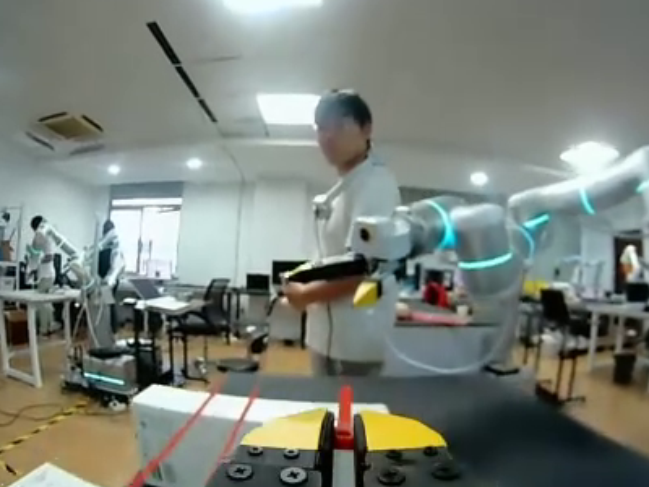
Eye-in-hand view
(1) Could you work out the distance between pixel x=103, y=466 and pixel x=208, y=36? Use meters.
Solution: Around 2.70 m
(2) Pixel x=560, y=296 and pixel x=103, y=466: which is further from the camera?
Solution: Pixel x=560, y=296
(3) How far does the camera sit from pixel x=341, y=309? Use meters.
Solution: Around 1.03 m
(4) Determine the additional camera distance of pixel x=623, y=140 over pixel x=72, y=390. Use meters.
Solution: Around 0.67 m
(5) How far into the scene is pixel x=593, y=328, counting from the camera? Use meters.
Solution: Around 2.91 m
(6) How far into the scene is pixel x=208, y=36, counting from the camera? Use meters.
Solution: Around 2.01 m
